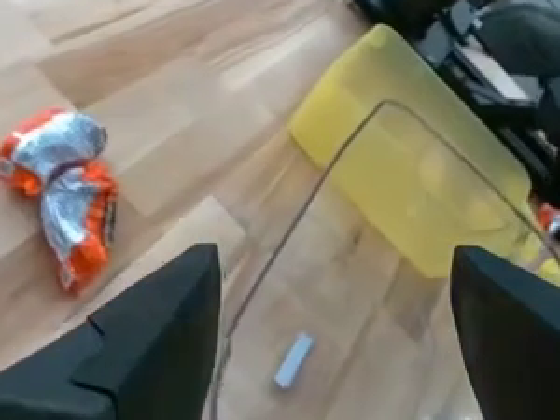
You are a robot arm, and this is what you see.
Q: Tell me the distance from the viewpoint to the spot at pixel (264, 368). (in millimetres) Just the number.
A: 349
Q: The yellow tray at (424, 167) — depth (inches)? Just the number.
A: 17
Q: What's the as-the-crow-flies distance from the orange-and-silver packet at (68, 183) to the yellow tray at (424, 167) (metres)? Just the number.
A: 0.24
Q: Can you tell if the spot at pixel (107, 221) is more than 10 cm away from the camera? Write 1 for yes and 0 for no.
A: 1
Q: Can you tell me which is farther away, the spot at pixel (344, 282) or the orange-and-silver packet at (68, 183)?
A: spot at pixel (344, 282)
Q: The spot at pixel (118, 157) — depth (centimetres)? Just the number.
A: 36
